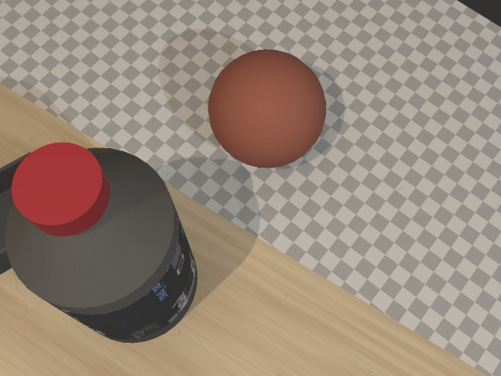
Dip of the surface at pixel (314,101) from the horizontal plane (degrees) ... 52
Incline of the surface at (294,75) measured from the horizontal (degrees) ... 25
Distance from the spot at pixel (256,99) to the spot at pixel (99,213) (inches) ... 5
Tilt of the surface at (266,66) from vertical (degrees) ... 75
